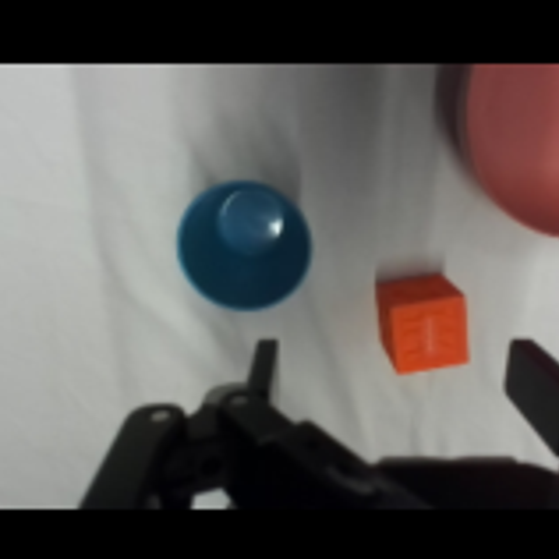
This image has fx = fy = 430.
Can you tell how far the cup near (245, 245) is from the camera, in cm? 33.1
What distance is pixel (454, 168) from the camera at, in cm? 31.2
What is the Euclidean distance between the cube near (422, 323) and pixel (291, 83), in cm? 19.1
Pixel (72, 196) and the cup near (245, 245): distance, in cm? 12.8
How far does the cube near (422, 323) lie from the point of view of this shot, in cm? 29.7
